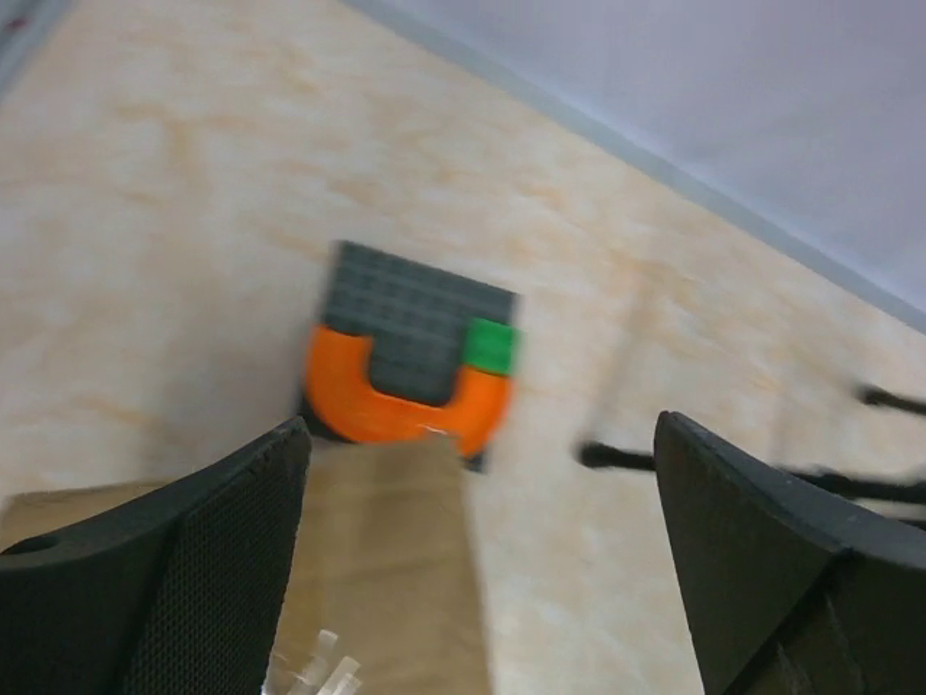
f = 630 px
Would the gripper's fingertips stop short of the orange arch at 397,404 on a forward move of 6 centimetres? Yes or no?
Yes
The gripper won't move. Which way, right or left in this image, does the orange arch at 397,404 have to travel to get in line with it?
Right
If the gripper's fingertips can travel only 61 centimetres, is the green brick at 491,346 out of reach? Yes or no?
No
